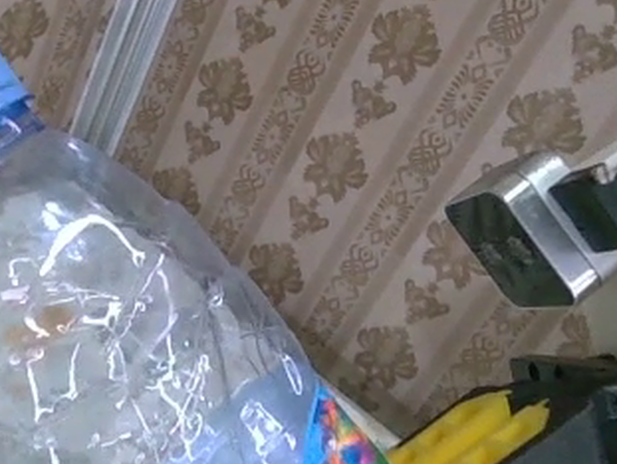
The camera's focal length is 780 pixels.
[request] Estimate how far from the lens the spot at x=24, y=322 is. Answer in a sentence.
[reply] Along the camera's viewing axis, the spot at x=24, y=322 is 15 cm out.
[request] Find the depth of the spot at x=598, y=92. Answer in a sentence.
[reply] The distance between the lens and the spot at x=598, y=92 is 64 cm.
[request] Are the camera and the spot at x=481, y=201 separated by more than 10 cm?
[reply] Yes.
